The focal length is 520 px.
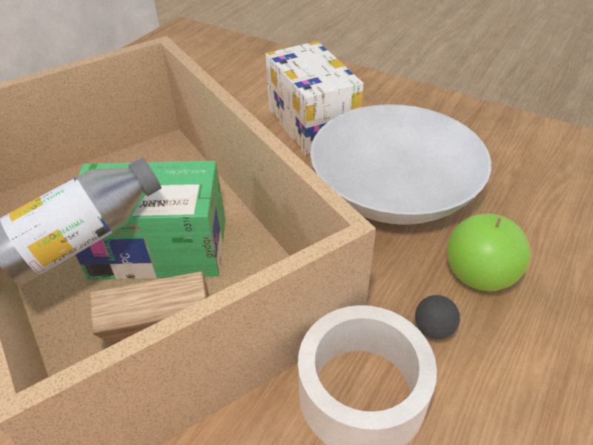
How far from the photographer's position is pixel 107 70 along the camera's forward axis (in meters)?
0.575

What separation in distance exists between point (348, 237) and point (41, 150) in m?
0.403

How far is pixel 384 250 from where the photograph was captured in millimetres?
520

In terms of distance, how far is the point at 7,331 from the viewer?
0.348m

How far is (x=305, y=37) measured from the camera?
220.3 centimetres

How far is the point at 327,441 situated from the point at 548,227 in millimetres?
326

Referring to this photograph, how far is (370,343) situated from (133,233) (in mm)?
225

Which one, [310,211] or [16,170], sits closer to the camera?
[310,211]

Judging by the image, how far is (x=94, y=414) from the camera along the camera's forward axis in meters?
0.319

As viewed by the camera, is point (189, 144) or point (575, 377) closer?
point (575, 377)

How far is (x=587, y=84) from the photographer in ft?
6.211

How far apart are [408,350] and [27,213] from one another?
30.5cm

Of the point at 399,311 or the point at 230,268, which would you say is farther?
the point at 230,268

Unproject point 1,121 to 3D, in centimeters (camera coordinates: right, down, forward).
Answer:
(-31.0, -10.6, 54.4)

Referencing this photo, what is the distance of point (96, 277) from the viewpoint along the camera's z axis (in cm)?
49.3

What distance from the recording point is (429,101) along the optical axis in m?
0.712

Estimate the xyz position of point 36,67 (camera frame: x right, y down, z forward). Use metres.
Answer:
(-0.403, -0.241, 0.804)
